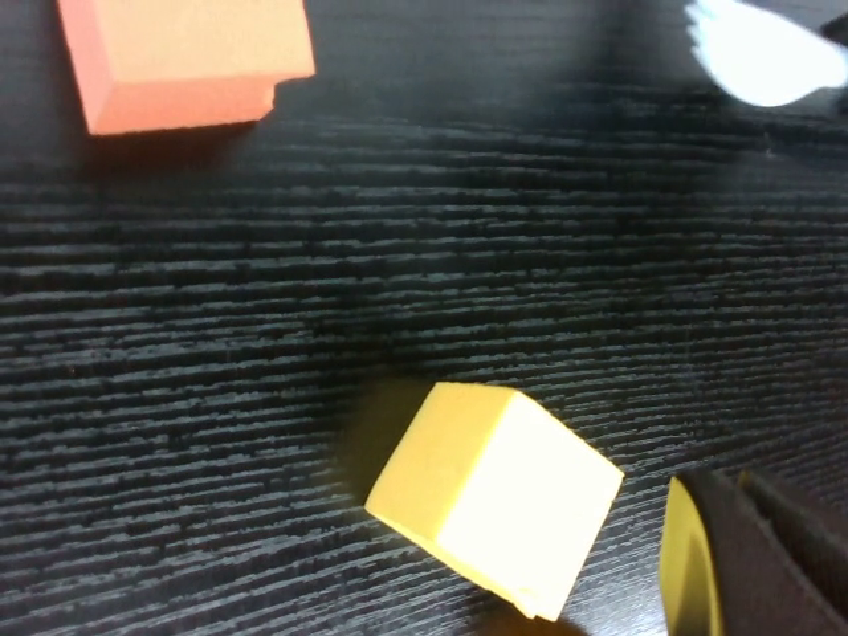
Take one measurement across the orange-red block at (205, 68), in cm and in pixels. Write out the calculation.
Physical size ≈ 5.1 cm
Edges: (73, 68), (314, 68)
Size in pixels = 314 - 73 = 241 px
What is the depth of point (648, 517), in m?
0.234
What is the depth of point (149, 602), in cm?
17.0
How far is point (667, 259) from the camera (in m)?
0.243
